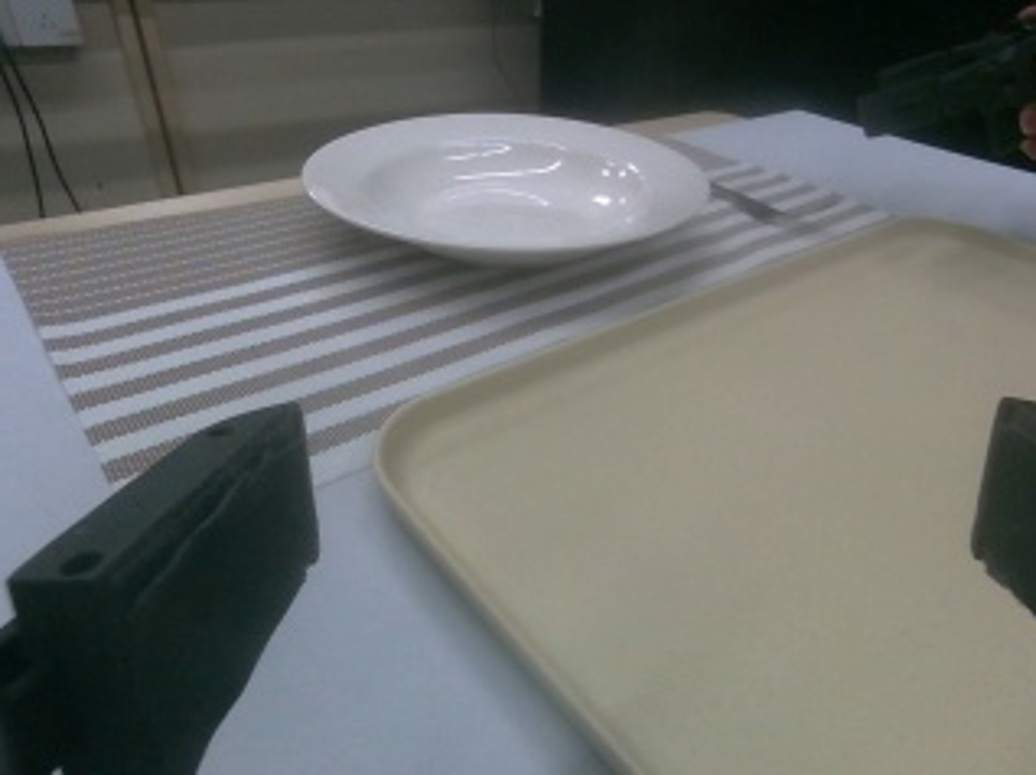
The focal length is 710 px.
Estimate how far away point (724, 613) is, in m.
0.19
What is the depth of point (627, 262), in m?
0.37
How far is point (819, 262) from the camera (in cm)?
36.9
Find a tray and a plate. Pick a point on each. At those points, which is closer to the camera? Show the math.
Tray: at (685, 490), depth: about 22.7 cm
Plate: at (493, 187), depth: about 43.0 cm
Compare the depths: 22.7 < 43.0
Closer: tray
